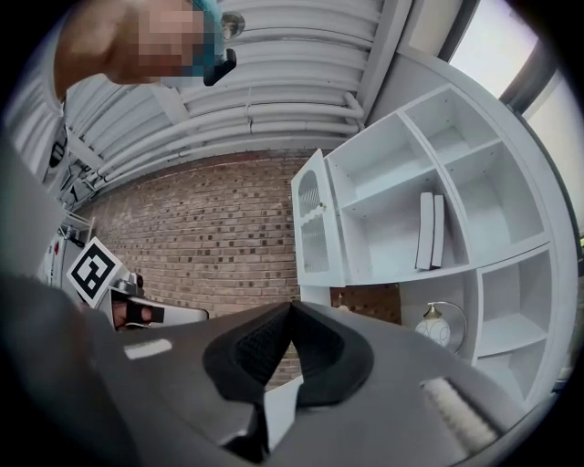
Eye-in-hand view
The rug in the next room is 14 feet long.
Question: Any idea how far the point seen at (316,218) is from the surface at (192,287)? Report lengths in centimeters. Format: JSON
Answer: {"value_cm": 103.5}

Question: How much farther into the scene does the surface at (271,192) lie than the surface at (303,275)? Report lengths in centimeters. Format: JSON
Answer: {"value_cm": 47.4}

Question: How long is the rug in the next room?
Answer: 14 feet

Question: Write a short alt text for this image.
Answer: Sideways wide-angle view of a gripper near a white shelf unit and a brick wall.

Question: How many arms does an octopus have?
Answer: Eight arms

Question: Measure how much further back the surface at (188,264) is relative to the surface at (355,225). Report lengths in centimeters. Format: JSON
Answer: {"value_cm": 30.9}

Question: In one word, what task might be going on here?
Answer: Tidying

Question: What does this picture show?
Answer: It is a fisheye view, turned on its side, of a room with a brick wall, a white shelf unit and a dark gripper in the foreground.

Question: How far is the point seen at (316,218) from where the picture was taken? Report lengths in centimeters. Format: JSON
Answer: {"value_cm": 65.4}

